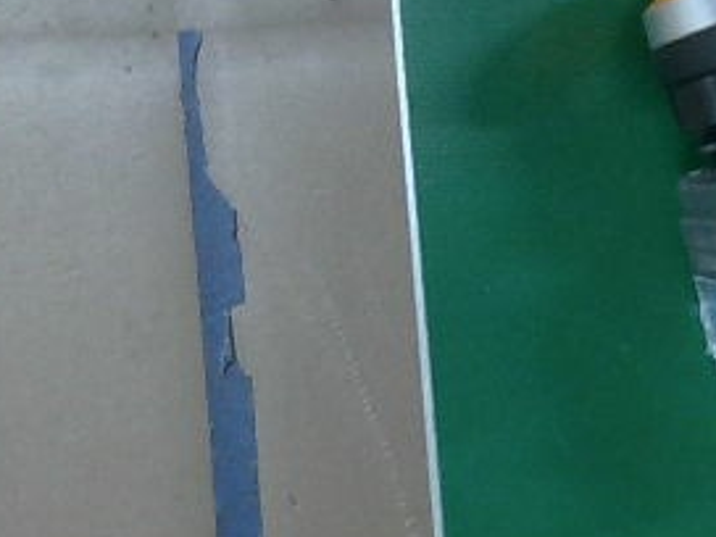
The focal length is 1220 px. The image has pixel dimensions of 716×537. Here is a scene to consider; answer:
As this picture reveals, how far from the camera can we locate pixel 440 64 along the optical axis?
20.2 centimetres

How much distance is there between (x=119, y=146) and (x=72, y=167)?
0.037 ft

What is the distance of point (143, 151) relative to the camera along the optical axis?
277 millimetres

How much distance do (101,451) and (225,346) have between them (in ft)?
0.12

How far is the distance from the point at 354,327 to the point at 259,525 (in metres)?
0.05

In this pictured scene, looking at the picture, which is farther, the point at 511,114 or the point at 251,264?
the point at 251,264

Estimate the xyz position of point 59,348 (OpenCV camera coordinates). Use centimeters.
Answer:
(-6.5, 1.8, 27.5)

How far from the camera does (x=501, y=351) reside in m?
0.20

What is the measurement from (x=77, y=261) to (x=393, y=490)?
85 millimetres

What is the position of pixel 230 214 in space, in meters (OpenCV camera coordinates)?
(-0.028, -0.011, 0.274)

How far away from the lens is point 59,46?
0.28m

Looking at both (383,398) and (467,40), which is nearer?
(467,40)

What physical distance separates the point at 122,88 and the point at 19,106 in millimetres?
23

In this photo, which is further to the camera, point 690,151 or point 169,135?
point 169,135

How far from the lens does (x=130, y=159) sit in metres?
0.28

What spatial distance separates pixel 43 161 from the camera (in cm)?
27.8

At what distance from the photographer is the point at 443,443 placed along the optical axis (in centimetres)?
19.7

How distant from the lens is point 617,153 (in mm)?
200

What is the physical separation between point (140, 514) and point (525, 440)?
109 mm

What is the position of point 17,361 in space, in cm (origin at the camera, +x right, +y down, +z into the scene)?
(-7.4, 2.1, 27.5)

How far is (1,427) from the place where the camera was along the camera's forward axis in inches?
10.81
